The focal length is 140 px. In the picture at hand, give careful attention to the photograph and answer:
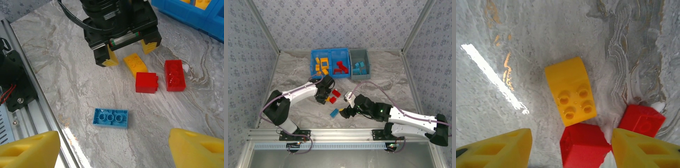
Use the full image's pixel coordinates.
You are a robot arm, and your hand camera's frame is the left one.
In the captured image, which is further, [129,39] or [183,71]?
[183,71]

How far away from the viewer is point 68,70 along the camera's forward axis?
13.74 inches

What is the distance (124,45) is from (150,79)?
0.320ft

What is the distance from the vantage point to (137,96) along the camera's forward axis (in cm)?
28.6

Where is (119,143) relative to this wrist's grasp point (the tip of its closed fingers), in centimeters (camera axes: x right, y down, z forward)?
(1.2, 7.3, 15.7)

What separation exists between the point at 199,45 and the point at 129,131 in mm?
256

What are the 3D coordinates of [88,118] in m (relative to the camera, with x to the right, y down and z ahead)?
(-0.050, 0.071, 0.282)

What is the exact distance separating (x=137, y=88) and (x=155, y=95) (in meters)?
0.043

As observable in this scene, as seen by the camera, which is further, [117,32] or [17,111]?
[17,111]

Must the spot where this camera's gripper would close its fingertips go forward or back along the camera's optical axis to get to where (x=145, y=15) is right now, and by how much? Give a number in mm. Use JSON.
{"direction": "forward", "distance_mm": 89}

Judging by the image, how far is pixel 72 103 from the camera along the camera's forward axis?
0.999 feet

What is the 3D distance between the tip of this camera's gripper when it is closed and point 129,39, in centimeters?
14.1

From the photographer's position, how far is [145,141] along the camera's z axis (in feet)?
0.801

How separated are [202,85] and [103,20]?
0.235m

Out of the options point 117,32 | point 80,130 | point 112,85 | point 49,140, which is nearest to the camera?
point 49,140

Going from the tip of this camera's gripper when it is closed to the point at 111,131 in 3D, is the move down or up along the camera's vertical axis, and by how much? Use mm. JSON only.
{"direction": "down", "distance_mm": 56}

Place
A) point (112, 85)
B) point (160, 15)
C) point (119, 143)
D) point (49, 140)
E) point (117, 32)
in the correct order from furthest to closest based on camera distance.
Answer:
point (160, 15), point (112, 85), point (119, 143), point (117, 32), point (49, 140)

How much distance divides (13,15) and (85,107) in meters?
0.504

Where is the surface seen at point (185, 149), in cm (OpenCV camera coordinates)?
(4.0, 3.6, 7.4)

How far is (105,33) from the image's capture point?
0.599ft

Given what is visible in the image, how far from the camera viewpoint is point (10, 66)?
1.047 feet

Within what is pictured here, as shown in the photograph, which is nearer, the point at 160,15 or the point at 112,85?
the point at 112,85

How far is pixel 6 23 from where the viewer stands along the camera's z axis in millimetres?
499

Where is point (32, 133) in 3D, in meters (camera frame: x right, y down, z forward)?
(-0.170, 0.105, 0.286)

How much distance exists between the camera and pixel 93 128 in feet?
0.888

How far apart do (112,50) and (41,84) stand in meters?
0.232

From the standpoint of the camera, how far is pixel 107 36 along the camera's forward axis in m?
0.188
